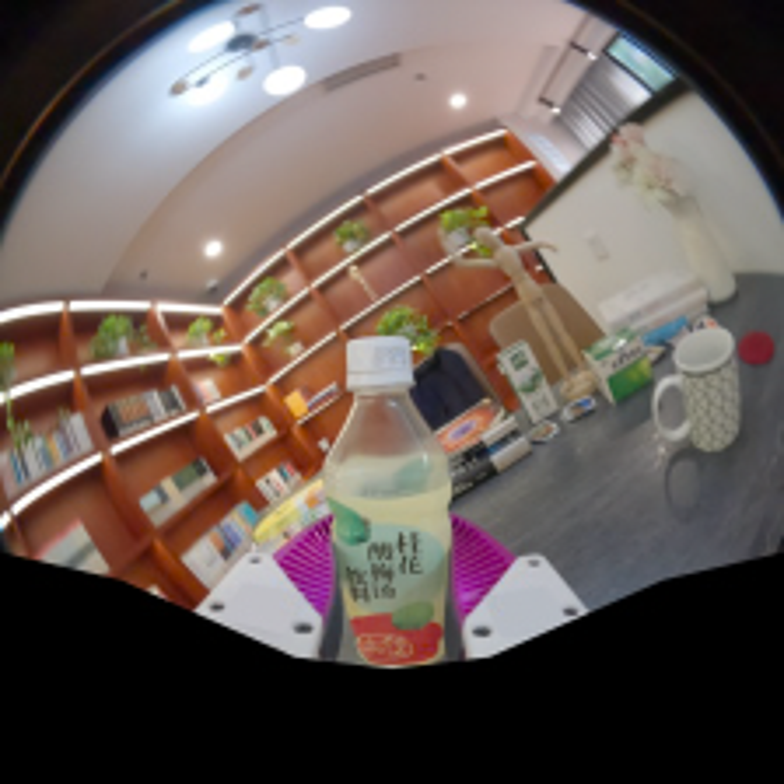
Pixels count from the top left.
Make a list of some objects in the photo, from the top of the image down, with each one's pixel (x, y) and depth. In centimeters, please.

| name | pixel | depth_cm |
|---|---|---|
| green potted plant | [456, 225] | 201.1 |
| green potted plant | [351, 236] | 220.6 |
| wooden mannequin figure | [505, 257] | 42.3 |
| green potted plant | [267, 295] | 233.5 |
| green potted plant | [404, 320] | 225.0 |
| green potted plant | [281, 334] | 243.8 |
| green potted plant | [197, 334] | 202.9 |
| green and white box | [516, 362] | 45.5 |
| green and white box | [621, 365] | 33.2 |
| wooden bookshelf | [260, 372] | 251.9 |
| book | [208, 393] | 194.1 |

